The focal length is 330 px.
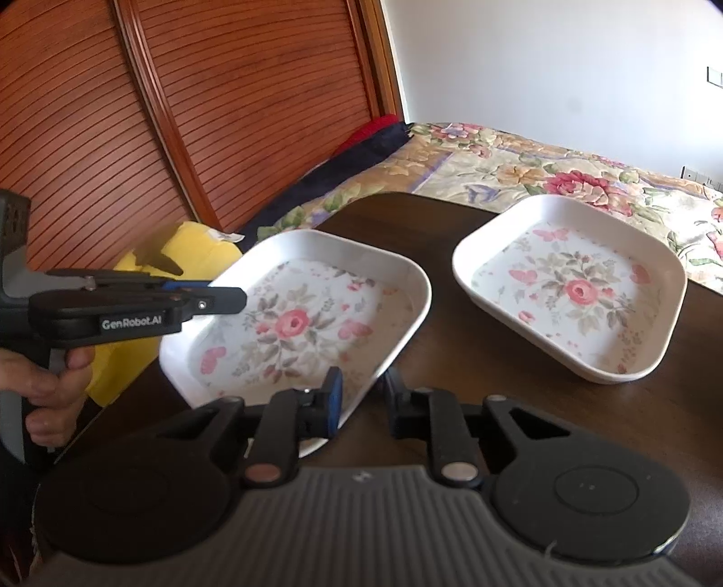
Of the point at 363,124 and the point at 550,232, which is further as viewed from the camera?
the point at 363,124

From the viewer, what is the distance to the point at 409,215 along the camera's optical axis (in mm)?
289

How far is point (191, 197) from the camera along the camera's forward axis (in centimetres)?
64.3

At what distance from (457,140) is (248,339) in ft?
3.42

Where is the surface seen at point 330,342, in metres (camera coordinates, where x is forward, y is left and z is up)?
(0.178, 0.017, -0.023)

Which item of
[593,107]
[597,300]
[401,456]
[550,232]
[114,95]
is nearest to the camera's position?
[401,456]

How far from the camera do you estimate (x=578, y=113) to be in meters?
1.26

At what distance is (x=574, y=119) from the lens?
51.23 inches

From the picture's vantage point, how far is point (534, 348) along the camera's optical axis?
0.544 ft

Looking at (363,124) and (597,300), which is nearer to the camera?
(597,300)

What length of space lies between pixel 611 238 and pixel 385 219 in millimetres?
192

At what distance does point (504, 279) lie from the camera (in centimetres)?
20.4

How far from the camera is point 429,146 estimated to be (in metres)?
0.96

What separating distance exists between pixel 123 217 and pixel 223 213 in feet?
0.81

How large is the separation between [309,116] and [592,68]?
141.8cm

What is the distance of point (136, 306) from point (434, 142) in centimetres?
103.5

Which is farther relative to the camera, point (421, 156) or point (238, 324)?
point (421, 156)

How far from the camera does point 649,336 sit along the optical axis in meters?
0.14

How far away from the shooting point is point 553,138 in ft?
4.76

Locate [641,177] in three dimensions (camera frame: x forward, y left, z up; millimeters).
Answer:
(739, -880, 384)

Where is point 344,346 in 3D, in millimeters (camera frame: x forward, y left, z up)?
(174, 10, -25)

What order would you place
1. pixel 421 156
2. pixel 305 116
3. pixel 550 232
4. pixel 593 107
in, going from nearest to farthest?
pixel 550 232
pixel 305 116
pixel 421 156
pixel 593 107

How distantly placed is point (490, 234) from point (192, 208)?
66.2 cm
